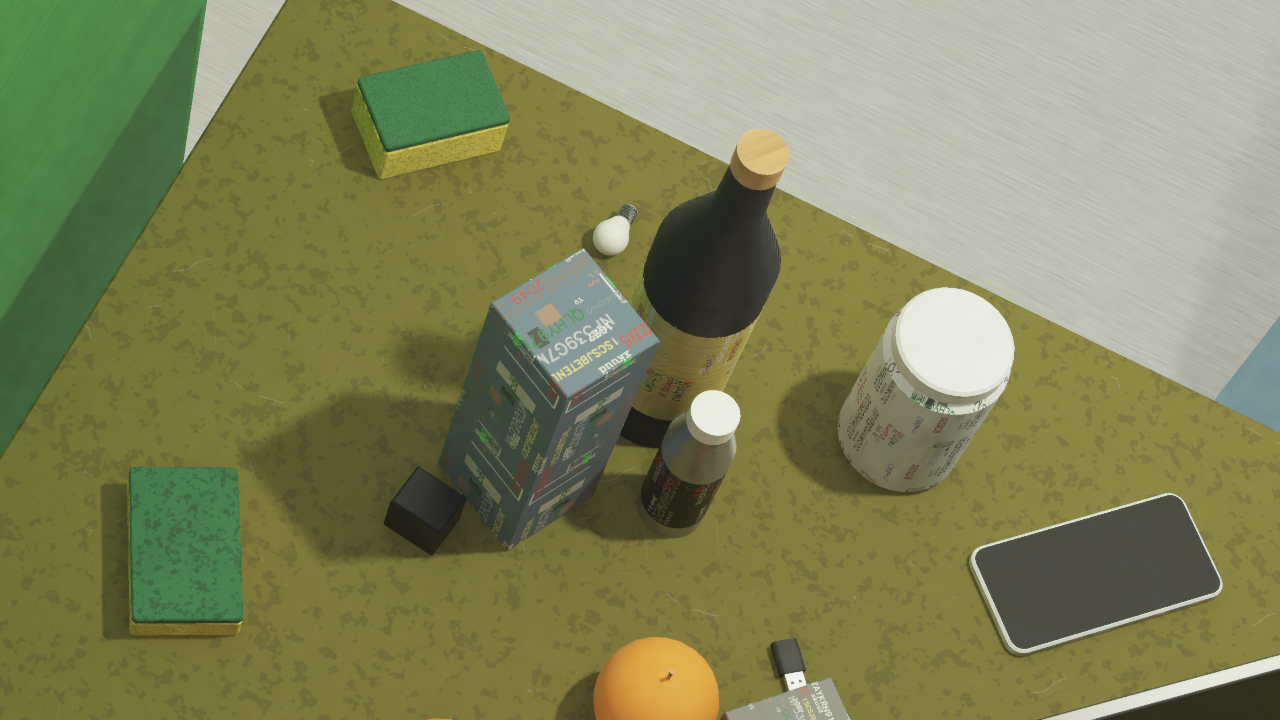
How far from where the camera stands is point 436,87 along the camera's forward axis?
6.910ft

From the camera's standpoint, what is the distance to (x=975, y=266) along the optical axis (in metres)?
3.181

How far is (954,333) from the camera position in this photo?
198.3 centimetres

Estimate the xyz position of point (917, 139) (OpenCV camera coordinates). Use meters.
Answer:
(0.276, -0.219, 3.238)

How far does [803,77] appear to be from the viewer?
10.647 feet

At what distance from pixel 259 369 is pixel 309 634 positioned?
0.180m

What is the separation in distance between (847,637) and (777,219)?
0.984 feet

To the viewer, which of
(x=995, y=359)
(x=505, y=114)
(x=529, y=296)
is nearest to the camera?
(x=529, y=296)

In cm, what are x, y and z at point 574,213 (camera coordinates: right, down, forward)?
(-4.3, -9.6, 213.0)

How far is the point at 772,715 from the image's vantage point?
6.362 ft

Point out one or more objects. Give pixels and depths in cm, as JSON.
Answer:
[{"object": "sponge", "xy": [184, 551], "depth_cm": 193.7}]

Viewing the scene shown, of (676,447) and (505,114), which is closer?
(676,447)

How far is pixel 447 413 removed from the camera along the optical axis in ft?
6.704

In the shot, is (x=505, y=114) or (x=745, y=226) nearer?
(x=745, y=226)

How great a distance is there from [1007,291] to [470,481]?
1273 millimetres

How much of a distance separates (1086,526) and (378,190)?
50.5 centimetres

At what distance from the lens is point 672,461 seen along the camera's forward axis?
6.422 ft

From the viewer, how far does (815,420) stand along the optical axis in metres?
2.094
